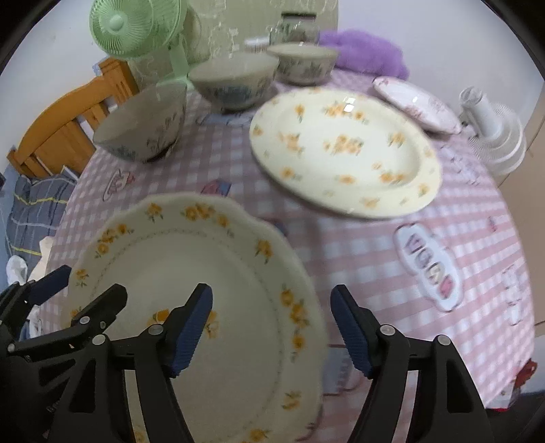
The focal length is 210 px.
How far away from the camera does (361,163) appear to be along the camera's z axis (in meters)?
0.196

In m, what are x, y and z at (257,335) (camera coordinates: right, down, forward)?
(-0.008, 0.065, 0.124)

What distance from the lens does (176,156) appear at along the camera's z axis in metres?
0.224

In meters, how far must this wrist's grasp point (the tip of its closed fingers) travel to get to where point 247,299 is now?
0.019

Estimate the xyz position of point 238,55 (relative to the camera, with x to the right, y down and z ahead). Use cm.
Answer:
(-5.0, -27.9, 23.7)

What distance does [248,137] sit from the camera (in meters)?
0.229

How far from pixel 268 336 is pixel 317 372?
0.043 m

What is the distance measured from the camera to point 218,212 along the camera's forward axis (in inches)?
5.53

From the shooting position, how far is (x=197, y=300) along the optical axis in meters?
0.094

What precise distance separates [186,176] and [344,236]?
16.8cm

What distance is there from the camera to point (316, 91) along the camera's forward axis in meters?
0.224

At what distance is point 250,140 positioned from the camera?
0.179 metres

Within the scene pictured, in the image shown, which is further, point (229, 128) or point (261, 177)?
point (229, 128)

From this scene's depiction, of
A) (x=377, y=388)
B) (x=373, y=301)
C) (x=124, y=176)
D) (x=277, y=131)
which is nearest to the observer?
(x=377, y=388)

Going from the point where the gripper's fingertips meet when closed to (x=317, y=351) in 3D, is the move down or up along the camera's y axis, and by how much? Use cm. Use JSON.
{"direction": "down", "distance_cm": 2.2}

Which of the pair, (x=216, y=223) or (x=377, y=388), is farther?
(x=216, y=223)

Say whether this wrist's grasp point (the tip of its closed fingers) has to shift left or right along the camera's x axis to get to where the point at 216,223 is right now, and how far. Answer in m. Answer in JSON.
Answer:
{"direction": "left", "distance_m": 0.040}

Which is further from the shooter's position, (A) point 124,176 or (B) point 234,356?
(A) point 124,176

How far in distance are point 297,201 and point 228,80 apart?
0.527 ft

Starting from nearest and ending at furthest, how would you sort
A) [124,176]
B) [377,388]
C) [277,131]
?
1. [377,388]
2. [277,131]
3. [124,176]

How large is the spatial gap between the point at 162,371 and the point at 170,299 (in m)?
0.099

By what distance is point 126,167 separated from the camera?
0.745 ft

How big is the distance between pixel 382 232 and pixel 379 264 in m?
0.030

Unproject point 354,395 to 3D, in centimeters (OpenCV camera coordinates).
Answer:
(6.0, 11.5, 10.8)

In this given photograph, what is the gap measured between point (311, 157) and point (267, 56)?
0.188m

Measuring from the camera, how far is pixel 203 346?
12.7 centimetres

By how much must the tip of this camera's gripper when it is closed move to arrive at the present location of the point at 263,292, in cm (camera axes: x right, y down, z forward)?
(-0.6, 0.1, 0.2)
